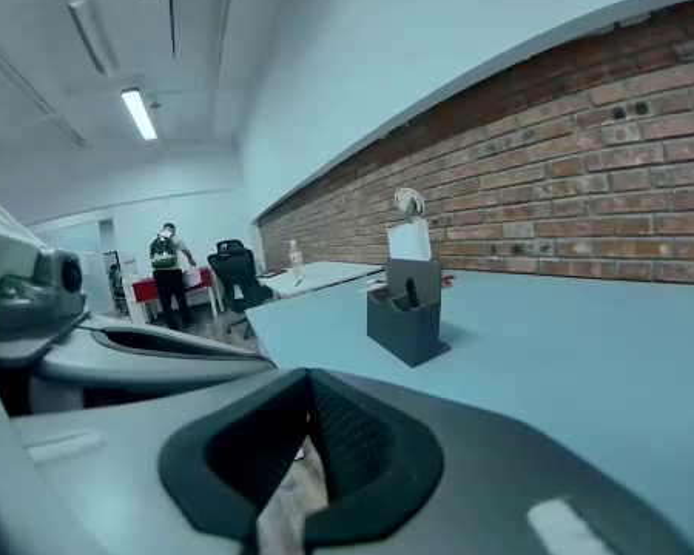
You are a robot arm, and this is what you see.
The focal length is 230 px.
Query: Locate the person with one point.
Result: (165, 273)
